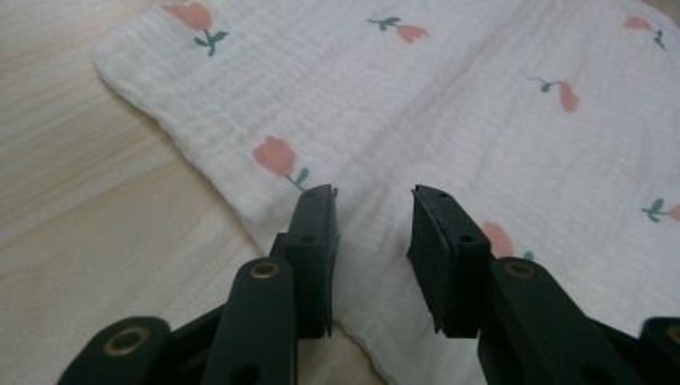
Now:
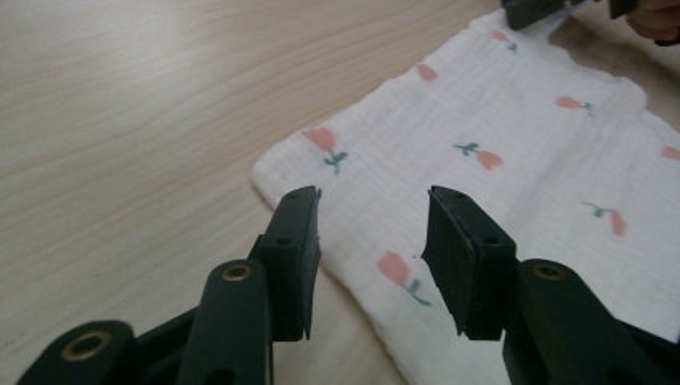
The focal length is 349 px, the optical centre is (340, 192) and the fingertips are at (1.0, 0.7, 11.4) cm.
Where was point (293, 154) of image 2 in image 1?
[149, 31]
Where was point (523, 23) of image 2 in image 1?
out of view
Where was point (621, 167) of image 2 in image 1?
[577, 40]
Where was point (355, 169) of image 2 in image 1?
[236, 49]
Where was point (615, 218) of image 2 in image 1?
[566, 93]
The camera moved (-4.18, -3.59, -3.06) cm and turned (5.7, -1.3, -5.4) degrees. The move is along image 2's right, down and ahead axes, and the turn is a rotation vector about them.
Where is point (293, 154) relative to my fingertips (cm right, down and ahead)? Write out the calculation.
Same point in image 1: (149, 31)
Lens distortion: small
Corrected for the turn = (149, 31) rotated by (-5.7, 1.3, 5.4) degrees = (180, 57)
Shift in x = 180 − 293 = -113 px
Pixels from centre = 180 − 340 = -160 px
Depth = (focal length × move right − pixels from centre × move ahead) ÷ shift = (349 × (-4.18) − (-160) × (-3.06)) ÷ (-113) = (-1458.82 − 489.6) ÷ (-113) = -1948.42 ÷ (-113) = 17.2 cm
Right of the camera = (x − centre x) × depth ÷ focal length = (293 − 340) × 17.2 ÷ 349 = -2.3 cm
Down from the camera = (y − centre y) × depth ÷ focal length = (154 − 192) × 17.2 ÷ 349 = -1.9 cm
Offset = (right, down, depth) − fingertips = (-2.3, -1.9, 17.2) − (1.0, 0.7, 11.4) = (-3.3, -2.6, 5.8) cm
Is that point where the fingertips would close? no
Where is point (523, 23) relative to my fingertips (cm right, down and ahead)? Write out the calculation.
Same point in image 1: out of view, so can't triangulate
Depth ≈ 28.3 cm
Right of the camera ≈ 15.0 cm
Down from the camera ≈ -13.9 cm
Offset = (right, down, depth) − fingertips = (15.0, -13.9, 28.3) − (1.0, 0.7, 11.4) = (14.0, -14.6, 16.9) cm
Is that point where the fingertips would close? no
